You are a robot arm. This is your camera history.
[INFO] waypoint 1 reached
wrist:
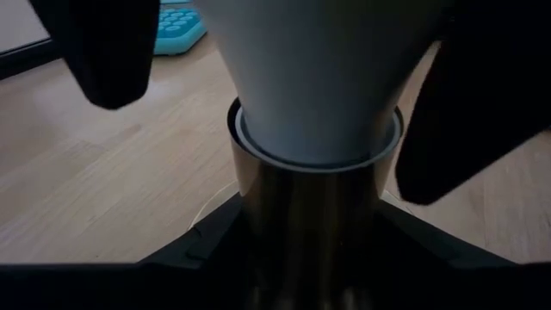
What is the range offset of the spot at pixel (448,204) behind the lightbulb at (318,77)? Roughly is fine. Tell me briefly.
Roughly 81 mm.
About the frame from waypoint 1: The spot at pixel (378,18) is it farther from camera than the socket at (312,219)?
no
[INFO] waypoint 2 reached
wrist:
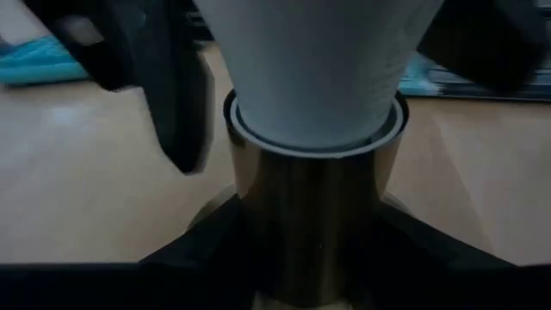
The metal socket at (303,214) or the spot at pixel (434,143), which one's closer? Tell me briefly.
Should be the metal socket at (303,214).
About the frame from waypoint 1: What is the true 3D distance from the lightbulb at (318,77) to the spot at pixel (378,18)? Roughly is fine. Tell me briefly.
13 mm
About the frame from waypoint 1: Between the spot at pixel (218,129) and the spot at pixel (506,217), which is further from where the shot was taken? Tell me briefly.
My answer is the spot at pixel (218,129).
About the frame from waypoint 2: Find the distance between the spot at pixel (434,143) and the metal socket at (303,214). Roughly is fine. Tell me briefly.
My estimate is 101 mm.
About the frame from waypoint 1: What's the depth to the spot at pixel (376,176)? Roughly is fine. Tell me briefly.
I'd estimate 65 mm.
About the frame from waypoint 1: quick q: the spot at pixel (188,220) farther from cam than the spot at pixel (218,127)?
no
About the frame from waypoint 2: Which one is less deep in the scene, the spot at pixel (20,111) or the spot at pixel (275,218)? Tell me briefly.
Pretty sure it's the spot at pixel (275,218).
